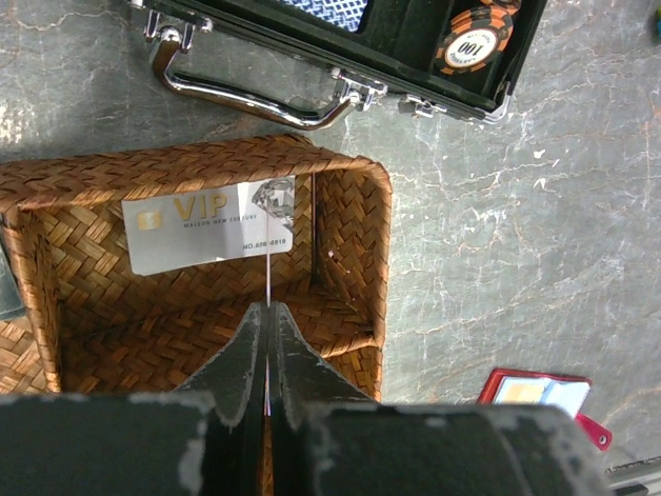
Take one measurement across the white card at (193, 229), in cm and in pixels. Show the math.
Actual span ≈ 8.6 cm
Endpoints: (128, 239), (293, 214)
Span in pixels = √((293 − 128)² + (239 − 214)²) = 167 px
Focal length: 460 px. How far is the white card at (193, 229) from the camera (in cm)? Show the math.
Depth = focal length × actual span ÷ span in pixels = 460 × 8.6 ÷ 167 = 23.7 cm
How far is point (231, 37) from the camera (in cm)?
22.8
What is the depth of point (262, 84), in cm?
24.3
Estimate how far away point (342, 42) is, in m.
0.210
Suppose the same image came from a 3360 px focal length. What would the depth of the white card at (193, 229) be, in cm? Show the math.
Depth = focal length × actual span ÷ span in pixels = 3360 × 8.6 ÷ 167 = 173.0 cm
